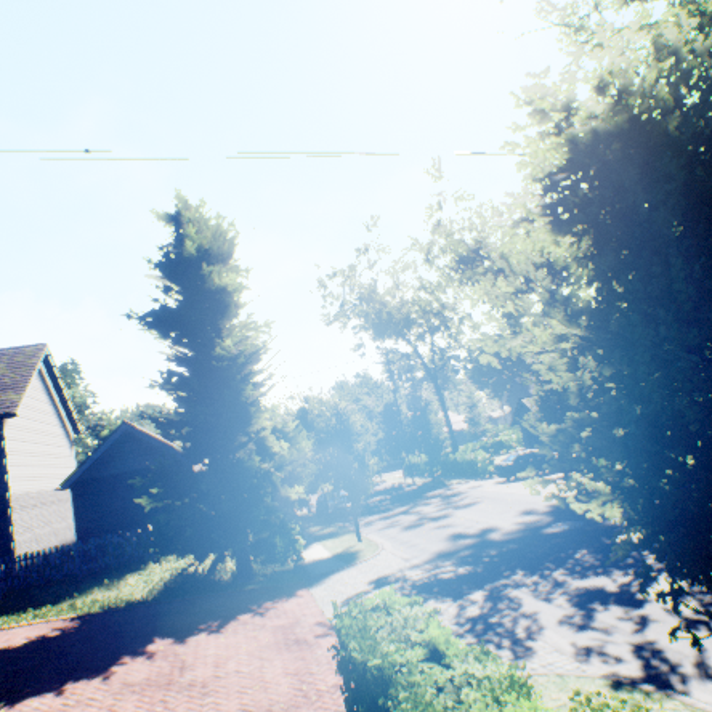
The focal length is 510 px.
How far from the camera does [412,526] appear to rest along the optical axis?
2343 cm

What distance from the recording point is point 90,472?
2269cm

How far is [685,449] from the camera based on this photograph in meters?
4.20

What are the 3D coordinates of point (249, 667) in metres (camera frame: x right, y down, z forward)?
(-2.15, 6.31, 10.20)

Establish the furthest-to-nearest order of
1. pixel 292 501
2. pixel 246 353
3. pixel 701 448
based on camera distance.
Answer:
pixel 246 353, pixel 292 501, pixel 701 448

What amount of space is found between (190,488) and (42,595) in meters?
7.00

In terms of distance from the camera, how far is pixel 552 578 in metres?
12.5

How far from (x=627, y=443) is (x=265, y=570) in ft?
59.8

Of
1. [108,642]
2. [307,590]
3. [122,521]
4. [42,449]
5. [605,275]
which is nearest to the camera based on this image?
[605,275]

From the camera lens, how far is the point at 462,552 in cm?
1676

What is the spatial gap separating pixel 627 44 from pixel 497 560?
1972 cm

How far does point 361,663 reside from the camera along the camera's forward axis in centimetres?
620

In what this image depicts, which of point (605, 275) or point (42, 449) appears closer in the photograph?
point (605, 275)

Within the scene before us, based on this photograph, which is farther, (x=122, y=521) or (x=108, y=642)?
(x=122, y=521)

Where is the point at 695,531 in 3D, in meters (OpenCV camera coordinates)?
(2.55, 1.33, 3.82)

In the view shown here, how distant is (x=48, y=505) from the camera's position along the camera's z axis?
25937mm

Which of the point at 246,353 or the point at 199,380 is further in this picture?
the point at 246,353

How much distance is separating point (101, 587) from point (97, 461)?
639 centimetres

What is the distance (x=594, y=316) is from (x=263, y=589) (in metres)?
15.3

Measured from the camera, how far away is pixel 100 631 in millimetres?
13614

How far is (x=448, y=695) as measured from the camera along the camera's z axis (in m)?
4.71

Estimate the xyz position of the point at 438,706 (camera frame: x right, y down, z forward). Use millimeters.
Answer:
(742, 3156, 4532)

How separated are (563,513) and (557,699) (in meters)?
13.7
